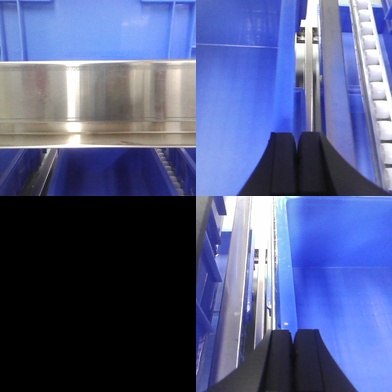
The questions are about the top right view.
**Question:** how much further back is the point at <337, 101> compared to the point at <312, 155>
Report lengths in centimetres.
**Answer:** 20.4

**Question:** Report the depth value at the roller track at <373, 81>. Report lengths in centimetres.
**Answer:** 35.7

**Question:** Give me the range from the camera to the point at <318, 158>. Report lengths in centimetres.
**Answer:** 9.3

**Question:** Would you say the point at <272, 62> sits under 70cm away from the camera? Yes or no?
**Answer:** Yes

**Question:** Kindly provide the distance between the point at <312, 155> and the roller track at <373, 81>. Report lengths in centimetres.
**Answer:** 29.9

